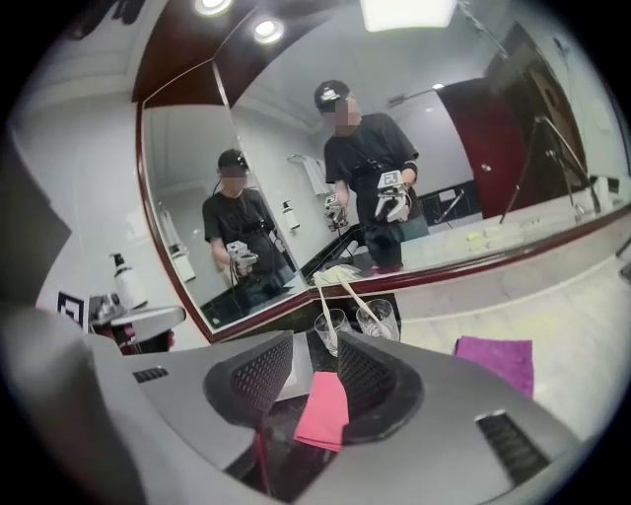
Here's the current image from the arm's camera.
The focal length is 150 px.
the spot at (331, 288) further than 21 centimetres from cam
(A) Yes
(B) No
A
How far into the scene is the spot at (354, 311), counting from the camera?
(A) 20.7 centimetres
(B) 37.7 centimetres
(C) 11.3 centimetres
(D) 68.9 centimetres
B
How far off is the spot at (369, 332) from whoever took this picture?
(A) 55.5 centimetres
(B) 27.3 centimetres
B
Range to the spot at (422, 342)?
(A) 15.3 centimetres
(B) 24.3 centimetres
B
